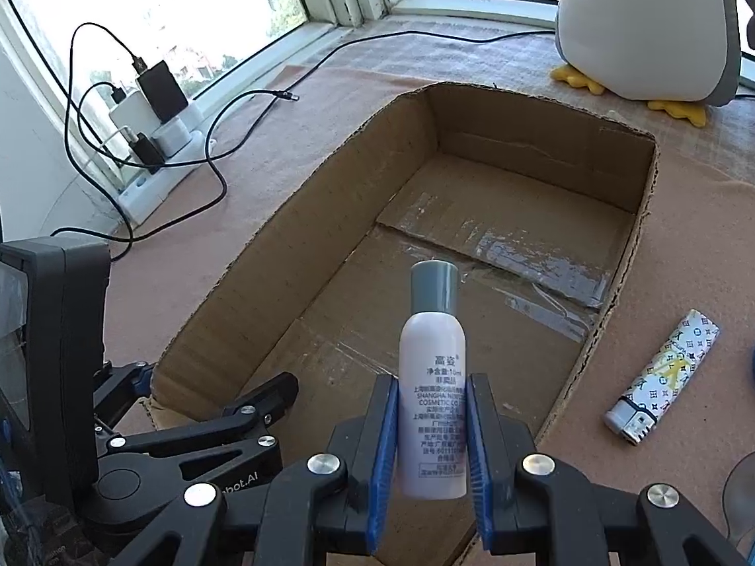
1. Along the camera's depth axis, is the bottle at pixel [432, 384] farther or closer than the patterned lighter at pixel [667, 378]?
1) closer
2) farther
1
2. Is the patterned lighter at pixel [667, 378] on the right-hand or left-hand side of the bottle at pixel [432, 384] in this picture?
1) right
2) left
1
3. Is the bottle at pixel [432, 384] small enough across to fit between gripper fingers set to 38mm?
1) No
2) Yes
2
